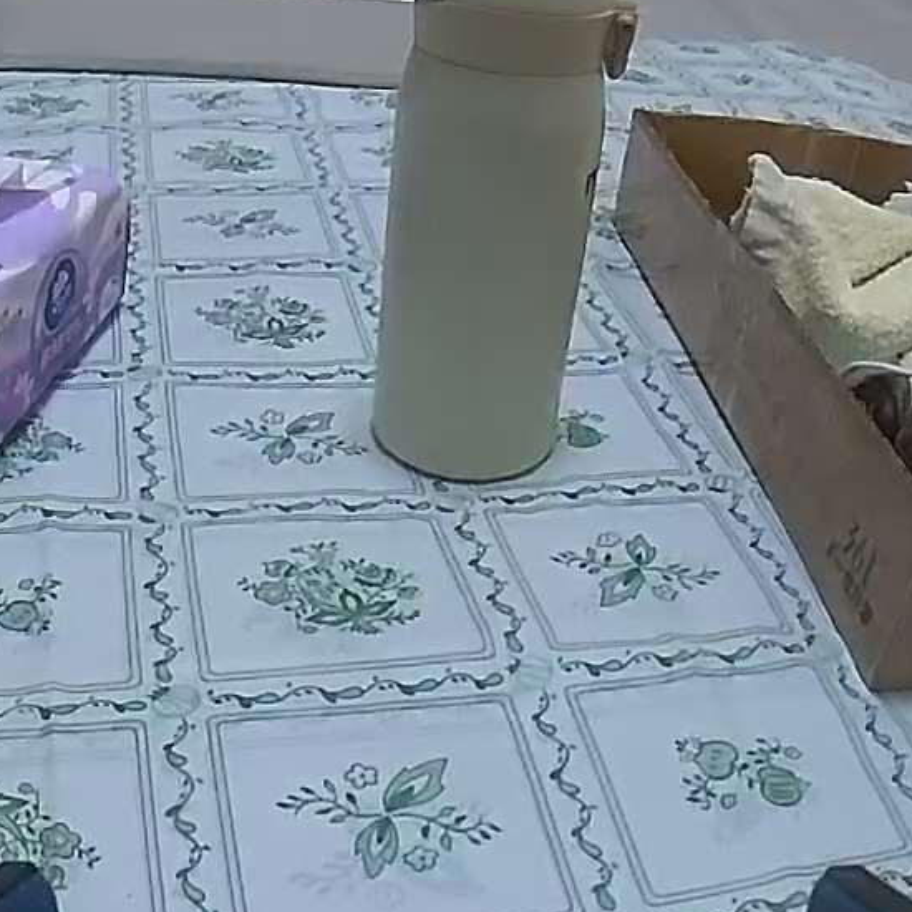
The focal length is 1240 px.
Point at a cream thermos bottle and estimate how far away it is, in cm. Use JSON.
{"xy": [528, 10], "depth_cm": 33.6}
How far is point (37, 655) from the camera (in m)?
0.337
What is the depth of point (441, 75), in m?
0.354
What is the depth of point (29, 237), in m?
0.398
